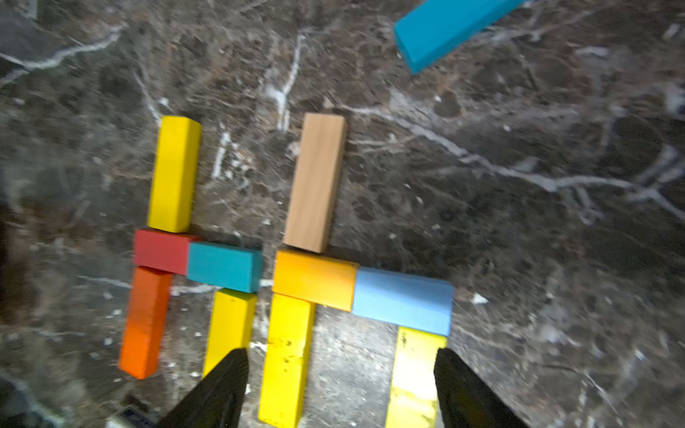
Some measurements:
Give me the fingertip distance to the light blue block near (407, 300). Approximately 7.2 centimeters.
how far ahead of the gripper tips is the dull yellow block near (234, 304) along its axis 7.6 centimeters.
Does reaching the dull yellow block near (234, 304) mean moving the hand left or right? It's left for the dull yellow block near (234, 304).
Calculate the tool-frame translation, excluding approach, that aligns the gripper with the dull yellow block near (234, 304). You'd move 8.2 centimeters left and 5.0 centimeters down.
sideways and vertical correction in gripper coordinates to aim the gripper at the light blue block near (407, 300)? Go 4.3 centimeters right and 2.3 centimeters down.
